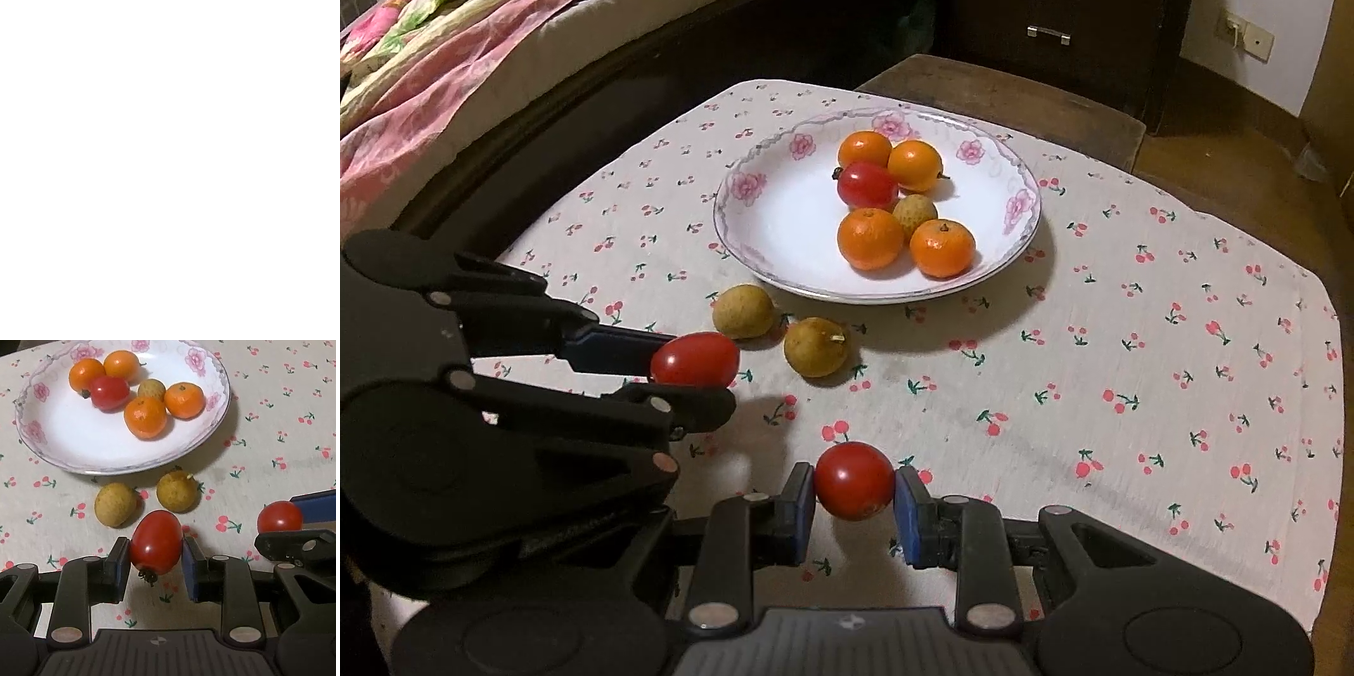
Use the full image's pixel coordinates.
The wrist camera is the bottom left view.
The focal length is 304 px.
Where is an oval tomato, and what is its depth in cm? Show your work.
Pixel: (156, 542)
Edges: (134, 566), (179, 521)
Apparent size = sqrt((179 - 134)^2 + (566 - 521)^2) = 64 px
Actual size: about 3.3 cm
Distance = focal length * actual size / apparent size = 304 * 3.3 / 64 = 15.7 cm
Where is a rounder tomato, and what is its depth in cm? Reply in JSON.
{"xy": [279, 517], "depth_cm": 16.5}
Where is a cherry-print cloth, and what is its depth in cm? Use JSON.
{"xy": [300, 392], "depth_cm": 27.8}
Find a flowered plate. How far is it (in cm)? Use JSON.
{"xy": [62, 429], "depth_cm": 25.6}
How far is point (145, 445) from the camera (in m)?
0.243
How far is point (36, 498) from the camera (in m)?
0.228
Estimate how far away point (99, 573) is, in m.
0.110
